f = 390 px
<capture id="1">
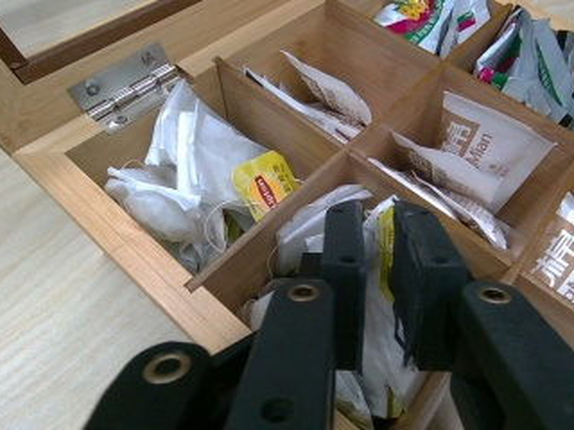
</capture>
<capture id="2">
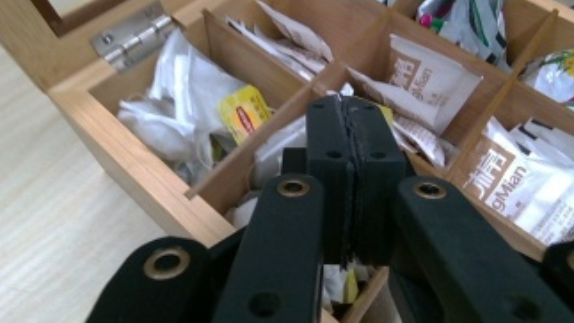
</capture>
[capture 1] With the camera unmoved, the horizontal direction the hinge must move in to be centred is right.
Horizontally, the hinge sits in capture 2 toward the left.
